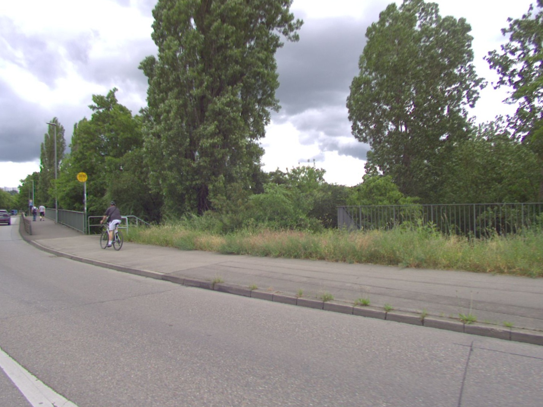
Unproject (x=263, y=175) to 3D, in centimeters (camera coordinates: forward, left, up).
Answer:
(2486, 58, 179)

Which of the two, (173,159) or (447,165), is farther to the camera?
(447,165)

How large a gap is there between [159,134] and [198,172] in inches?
112

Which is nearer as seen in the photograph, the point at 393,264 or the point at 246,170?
the point at 393,264

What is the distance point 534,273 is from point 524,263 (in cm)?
30

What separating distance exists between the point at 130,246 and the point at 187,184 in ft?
16.5

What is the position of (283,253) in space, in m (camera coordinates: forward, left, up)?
(10.89, -0.34, -1.39)

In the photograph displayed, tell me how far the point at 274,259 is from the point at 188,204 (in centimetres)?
897

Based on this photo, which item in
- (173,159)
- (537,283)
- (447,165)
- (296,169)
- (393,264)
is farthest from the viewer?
(296,169)

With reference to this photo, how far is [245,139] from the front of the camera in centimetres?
1782

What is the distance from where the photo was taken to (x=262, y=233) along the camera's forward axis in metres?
12.1

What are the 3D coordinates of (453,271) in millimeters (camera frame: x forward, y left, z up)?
(8101, -3792, -1381)

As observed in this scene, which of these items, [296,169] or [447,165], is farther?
[296,169]

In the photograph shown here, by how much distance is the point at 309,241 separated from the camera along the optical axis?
10.5m

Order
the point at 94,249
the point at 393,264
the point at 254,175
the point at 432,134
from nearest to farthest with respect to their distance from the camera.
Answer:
the point at 393,264
the point at 94,249
the point at 254,175
the point at 432,134

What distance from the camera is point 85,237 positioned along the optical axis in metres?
18.6

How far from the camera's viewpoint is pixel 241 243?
11.8 metres

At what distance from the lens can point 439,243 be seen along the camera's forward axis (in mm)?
8883

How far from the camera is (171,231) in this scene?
1483cm

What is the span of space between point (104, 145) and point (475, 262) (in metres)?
30.7

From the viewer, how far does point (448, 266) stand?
8.57 meters

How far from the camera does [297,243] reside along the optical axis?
10.9 metres

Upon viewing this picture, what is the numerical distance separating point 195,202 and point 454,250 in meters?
12.0
